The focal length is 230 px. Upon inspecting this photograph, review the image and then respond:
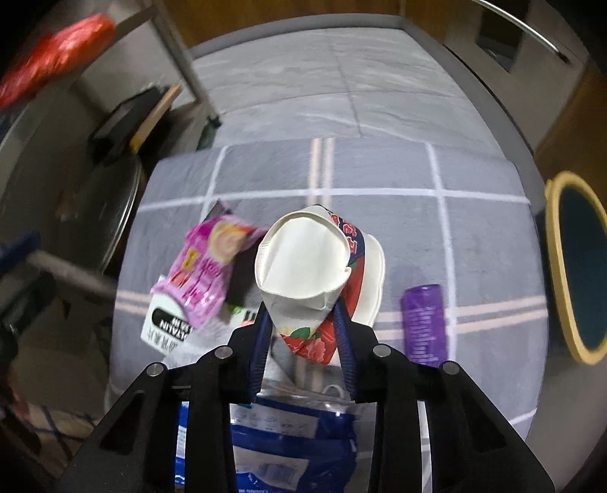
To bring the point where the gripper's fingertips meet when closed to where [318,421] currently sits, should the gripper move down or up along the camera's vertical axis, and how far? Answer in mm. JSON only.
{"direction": "down", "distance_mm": 77}

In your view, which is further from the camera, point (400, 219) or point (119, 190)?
point (119, 190)

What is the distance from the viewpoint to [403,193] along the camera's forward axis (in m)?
0.21

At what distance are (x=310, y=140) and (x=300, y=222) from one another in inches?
6.46

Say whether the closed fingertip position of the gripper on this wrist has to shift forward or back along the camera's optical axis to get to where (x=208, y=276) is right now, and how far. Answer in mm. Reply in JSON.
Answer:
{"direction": "forward", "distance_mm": 30}

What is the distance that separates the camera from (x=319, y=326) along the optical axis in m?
0.12

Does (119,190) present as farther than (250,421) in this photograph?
Yes

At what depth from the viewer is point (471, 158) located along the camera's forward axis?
8.13 inches

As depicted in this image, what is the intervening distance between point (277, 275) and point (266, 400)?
9.2cm

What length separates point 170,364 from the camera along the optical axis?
16.5 cm

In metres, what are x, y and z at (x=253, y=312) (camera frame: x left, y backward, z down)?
(0.040, -0.178, 0.049)

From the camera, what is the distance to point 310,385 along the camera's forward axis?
0.17m

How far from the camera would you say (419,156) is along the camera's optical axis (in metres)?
0.22

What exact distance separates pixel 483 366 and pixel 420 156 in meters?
0.22

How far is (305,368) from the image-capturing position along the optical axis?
17.4 cm

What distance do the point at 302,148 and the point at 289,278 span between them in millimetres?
183

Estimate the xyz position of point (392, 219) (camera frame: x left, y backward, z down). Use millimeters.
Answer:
(-80, -202, -29)

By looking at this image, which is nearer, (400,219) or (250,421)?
(250,421)

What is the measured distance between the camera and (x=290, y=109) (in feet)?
1.93

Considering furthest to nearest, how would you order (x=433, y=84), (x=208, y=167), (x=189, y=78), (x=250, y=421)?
(x=433, y=84), (x=189, y=78), (x=208, y=167), (x=250, y=421)

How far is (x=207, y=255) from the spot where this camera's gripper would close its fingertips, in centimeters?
8.3

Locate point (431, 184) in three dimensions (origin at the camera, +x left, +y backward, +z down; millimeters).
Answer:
(-129, -206, -67)

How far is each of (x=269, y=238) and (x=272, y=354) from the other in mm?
115

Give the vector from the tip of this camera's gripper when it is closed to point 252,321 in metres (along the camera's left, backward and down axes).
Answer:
(0.042, -0.046, 0.019)

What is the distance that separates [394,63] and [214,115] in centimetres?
69.5

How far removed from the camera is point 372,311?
0.425ft

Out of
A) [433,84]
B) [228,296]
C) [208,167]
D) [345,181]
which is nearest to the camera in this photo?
[228,296]
